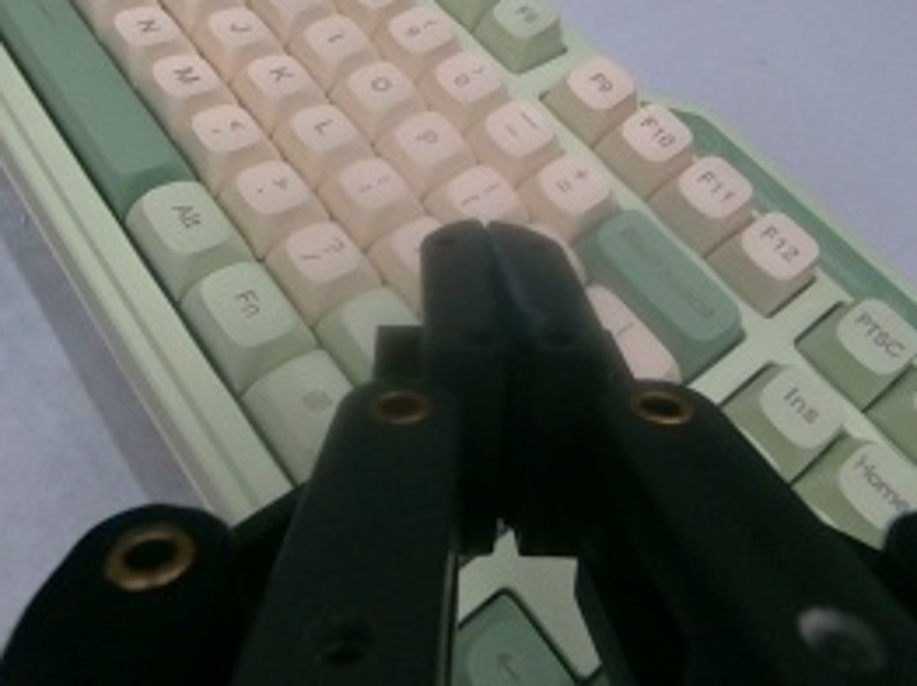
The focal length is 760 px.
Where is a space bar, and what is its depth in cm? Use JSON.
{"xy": [117, 138], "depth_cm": 16.0}
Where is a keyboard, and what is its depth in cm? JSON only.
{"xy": [278, 82], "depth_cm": 17.6}
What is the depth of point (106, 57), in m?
0.174
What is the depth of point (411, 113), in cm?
18.0
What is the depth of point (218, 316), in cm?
14.0
